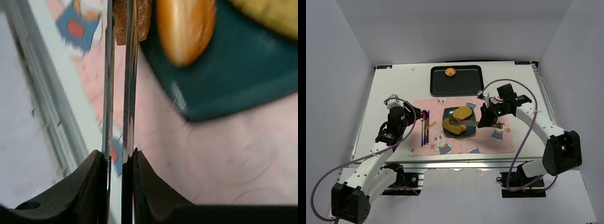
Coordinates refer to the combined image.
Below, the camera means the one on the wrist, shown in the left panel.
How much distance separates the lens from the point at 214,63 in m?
0.241

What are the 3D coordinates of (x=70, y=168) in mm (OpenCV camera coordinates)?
(-101, 73, 332)

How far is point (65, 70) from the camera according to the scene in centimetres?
33.2

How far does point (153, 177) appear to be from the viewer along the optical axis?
3.99 inches

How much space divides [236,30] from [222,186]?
142 mm

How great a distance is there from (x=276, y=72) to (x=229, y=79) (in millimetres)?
36

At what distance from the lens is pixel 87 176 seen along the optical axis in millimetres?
100

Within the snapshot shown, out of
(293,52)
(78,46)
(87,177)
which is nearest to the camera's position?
(87,177)

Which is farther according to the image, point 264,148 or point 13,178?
point 13,178

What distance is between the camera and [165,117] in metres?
0.278

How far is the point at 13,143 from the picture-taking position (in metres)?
0.369

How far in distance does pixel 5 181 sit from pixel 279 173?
1.183 feet

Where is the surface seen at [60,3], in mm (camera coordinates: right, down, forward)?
(-111, -135, 332)

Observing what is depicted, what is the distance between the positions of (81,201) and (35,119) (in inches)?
11.96

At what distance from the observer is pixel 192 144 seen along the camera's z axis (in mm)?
268

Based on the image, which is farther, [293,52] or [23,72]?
[23,72]

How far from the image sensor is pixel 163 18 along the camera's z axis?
221 millimetres

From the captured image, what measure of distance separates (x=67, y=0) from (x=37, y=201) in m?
0.308

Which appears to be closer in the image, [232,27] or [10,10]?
[232,27]

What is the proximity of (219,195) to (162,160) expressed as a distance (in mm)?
65

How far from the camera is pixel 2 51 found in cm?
37.5

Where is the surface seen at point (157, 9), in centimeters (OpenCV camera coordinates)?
(0.7, -8.7, 23.2)

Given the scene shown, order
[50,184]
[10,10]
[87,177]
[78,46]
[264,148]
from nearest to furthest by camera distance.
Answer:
1. [87,177]
2. [264,148]
3. [78,46]
4. [50,184]
5. [10,10]
